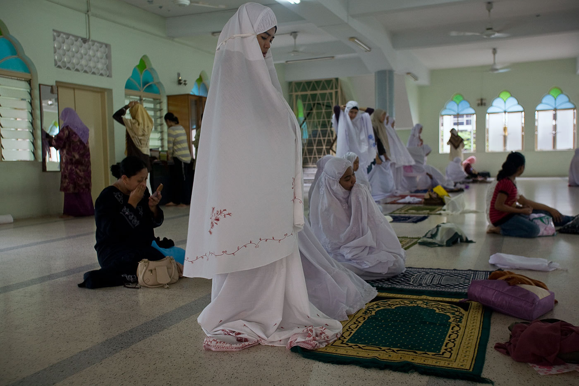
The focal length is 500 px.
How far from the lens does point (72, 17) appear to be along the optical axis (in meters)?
7.20

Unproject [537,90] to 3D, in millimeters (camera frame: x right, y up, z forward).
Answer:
(7679, 3169, 15375)

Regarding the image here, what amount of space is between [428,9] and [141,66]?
17.4 feet

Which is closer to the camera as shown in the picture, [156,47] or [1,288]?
[1,288]

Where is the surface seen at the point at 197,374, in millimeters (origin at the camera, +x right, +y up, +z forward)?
(-363, -715, 1957)

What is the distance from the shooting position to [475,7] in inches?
360

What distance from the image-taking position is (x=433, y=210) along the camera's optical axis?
6.88 meters

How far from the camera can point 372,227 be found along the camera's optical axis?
3.42 meters

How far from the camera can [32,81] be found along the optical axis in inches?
267

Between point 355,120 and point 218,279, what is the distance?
6.00 meters

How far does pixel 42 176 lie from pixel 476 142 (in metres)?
13.4

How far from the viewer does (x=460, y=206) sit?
6773mm

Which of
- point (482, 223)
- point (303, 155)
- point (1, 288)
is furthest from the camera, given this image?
point (303, 155)

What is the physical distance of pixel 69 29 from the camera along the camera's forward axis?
23.4ft

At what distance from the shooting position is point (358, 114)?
8.11 m

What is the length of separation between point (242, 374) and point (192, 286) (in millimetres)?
1414

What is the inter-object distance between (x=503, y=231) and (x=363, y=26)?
5646 mm

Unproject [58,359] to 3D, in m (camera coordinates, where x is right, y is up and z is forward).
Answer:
(-0.99, -0.72, 2.13)

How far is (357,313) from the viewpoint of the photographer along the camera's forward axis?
260 centimetres

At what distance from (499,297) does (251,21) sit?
181 centimetres

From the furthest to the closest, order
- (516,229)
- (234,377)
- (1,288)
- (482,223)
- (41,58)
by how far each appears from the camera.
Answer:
(41,58)
(482,223)
(516,229)
(1,288)
(234,377)

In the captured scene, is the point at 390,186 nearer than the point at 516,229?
No

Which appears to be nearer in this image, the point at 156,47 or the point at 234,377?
the point at 234,377
